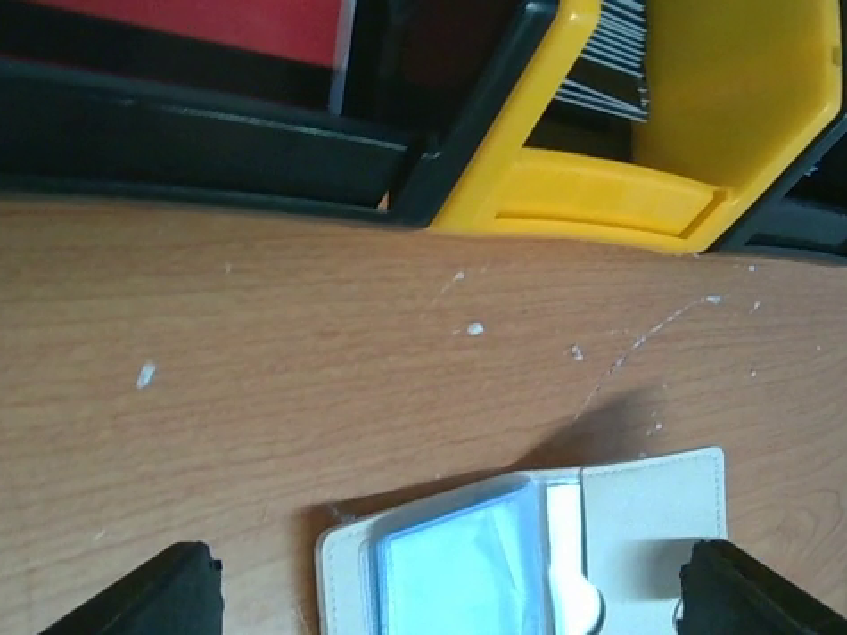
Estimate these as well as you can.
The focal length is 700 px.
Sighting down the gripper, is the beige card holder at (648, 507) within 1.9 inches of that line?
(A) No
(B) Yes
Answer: A
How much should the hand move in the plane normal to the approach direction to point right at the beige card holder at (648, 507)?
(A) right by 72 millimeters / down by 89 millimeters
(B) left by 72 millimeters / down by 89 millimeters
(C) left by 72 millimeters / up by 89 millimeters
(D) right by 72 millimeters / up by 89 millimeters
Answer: A
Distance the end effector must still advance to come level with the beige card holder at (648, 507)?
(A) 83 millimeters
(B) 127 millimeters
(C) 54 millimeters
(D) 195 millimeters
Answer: B
